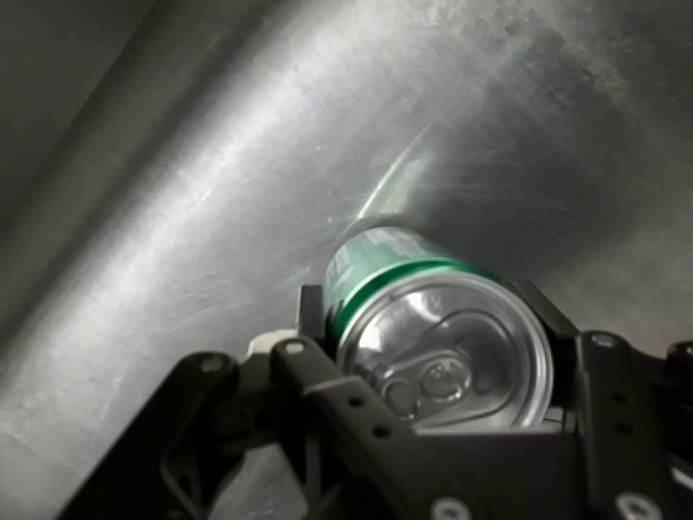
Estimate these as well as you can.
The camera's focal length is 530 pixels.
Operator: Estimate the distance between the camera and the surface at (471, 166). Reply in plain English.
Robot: From the viewpoint of this photo, the surface at (471, 166) is 21 centimetres away.
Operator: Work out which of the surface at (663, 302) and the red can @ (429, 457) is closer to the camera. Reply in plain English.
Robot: I can't spot any red can.
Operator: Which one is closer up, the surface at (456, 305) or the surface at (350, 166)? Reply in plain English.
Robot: When the surface at (456, 305) and the surface at (350, 166) are compared by distance to the camera, the closer is the surface at (456, 305).
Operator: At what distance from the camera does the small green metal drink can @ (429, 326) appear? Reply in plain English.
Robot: The distance from the camera to the small green metal drink can @ (429, 326) is 14 centimetres.
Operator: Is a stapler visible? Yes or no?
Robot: no
